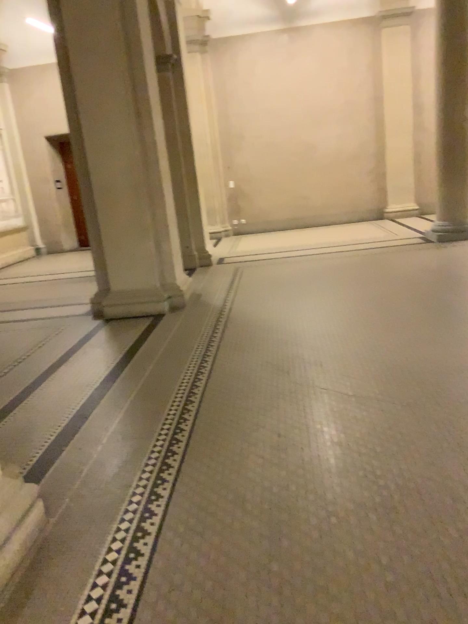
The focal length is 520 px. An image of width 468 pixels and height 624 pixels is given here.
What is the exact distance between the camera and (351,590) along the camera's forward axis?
1.74m

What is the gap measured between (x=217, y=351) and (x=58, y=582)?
2454 millimetres

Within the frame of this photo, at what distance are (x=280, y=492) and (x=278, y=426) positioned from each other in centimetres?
61

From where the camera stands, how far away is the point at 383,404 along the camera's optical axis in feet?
9.86

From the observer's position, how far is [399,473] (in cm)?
235

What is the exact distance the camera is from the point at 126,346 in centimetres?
460

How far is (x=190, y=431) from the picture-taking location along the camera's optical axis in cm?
297

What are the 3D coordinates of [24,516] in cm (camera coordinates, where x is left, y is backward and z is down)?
(83, -207, 84)

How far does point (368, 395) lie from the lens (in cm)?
315

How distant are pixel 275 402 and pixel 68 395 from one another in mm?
1501

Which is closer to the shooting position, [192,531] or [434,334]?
[192,531]

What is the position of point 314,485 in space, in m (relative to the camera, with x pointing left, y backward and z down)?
(-0.37, -2.33, 0.81)

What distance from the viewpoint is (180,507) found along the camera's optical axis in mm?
2299

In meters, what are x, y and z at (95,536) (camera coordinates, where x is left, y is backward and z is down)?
(0.57, -2.15, 0.96)

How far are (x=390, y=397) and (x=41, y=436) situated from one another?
6.83ft

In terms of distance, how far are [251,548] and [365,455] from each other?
80 cm

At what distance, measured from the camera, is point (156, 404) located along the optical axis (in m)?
3.37

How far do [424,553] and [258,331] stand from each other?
285 cm

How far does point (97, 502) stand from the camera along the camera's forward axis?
7.82ft
